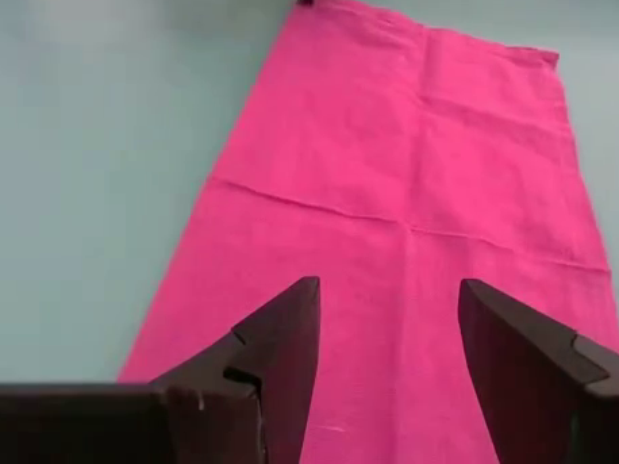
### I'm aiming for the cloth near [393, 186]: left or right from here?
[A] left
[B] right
B

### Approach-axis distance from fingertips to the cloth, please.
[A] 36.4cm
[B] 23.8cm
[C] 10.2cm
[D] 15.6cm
D

